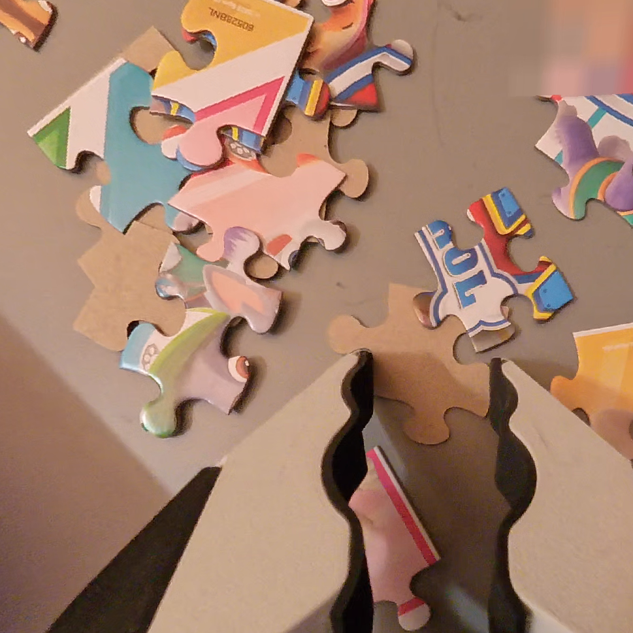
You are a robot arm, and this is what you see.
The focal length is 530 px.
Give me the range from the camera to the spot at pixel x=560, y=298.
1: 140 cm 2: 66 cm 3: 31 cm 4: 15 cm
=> 4
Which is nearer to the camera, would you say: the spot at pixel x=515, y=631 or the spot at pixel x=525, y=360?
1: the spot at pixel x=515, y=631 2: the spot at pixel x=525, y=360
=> 1
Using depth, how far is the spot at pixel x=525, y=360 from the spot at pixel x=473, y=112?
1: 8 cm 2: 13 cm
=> 1
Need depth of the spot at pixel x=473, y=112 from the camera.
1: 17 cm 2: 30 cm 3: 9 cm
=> 1
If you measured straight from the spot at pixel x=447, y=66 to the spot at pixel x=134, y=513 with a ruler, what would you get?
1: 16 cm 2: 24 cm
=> 1
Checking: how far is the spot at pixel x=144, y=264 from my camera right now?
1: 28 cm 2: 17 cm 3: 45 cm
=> 2
